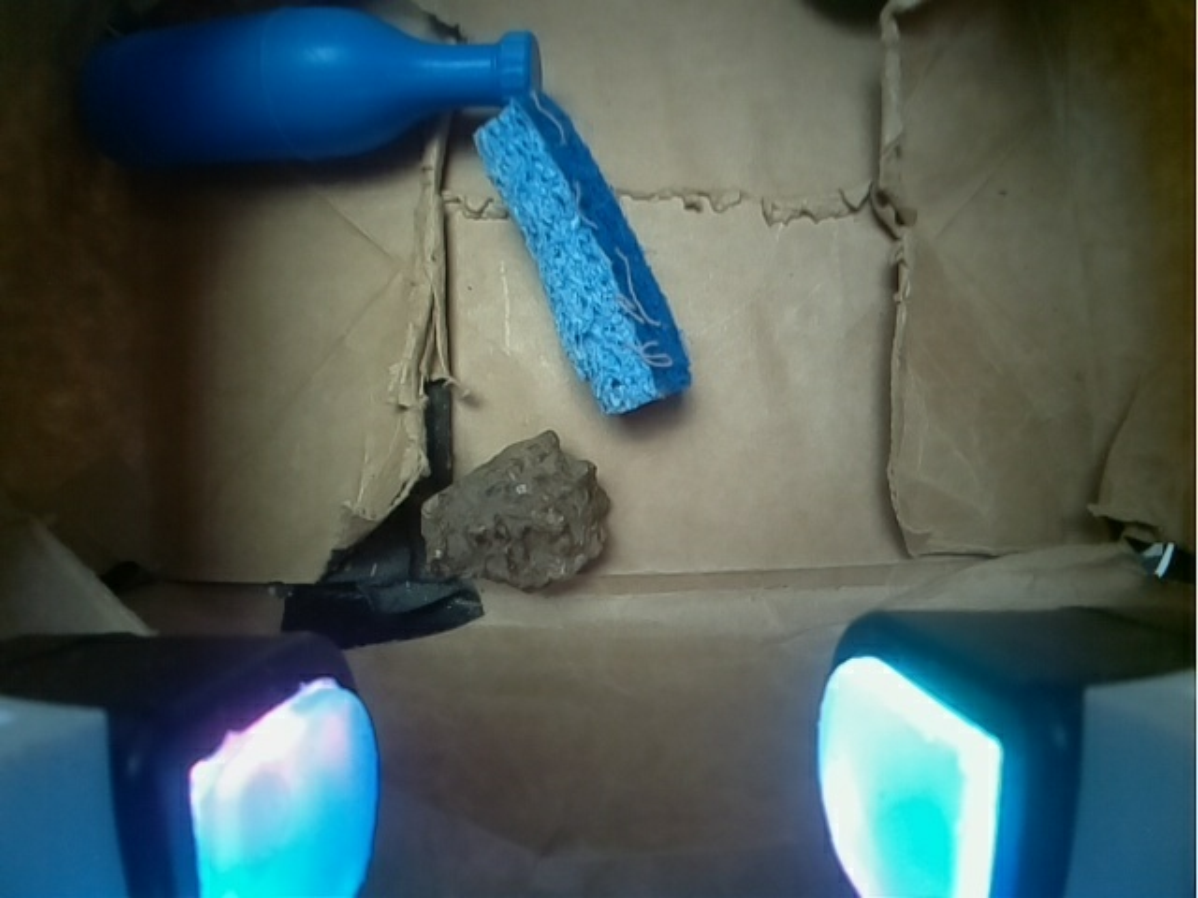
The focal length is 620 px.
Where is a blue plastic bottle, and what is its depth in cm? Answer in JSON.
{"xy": [281, 83], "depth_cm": 13.0}
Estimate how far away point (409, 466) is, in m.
0.13
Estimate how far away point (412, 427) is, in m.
0.14
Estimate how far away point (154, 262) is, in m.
0.16
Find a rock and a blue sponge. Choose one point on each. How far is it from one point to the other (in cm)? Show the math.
Rock: at (519, 511), depth ≈ 12.7 cm
Blue sponge: at (586, 260), depth ≈ 12.4 cm
Offset across the image ≈ 5.3 cm
Depth offset = 12.7 - 12.4 = 0.3 cm
Distance = sqrt(offset across the image^2 + depth offset^2) = sqrt(5.3^2 + 0.3^2) = 5.3 cm
